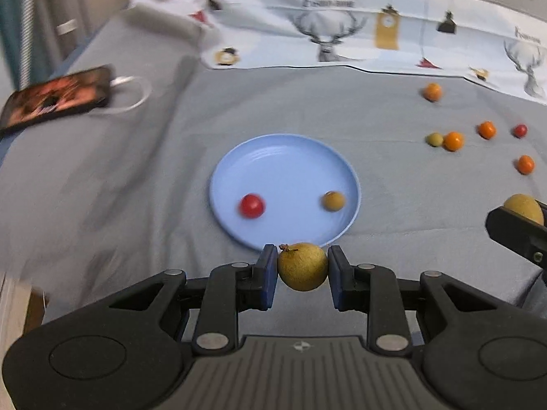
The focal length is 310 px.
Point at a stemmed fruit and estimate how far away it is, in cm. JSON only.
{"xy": [303, 266], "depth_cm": 12.6}
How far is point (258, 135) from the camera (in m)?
0.495
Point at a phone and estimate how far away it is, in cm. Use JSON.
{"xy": [56, 96], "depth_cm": 26.1}
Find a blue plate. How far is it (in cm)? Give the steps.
Position in the image: (231, 166)
Edges: (208, 196), (359, 185)
Apparent size = sqrt((359 - 208)^2 + (196 - 185)^2) = 151 px
True size: about 20.2 cm
Distance = focal length * true size / apparent size = 310 * 20.2 / 151 = 41.5 cm
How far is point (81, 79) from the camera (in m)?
0.286
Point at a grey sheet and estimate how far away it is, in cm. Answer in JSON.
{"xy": [354, 100], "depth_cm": 57.9}
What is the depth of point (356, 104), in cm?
57.3
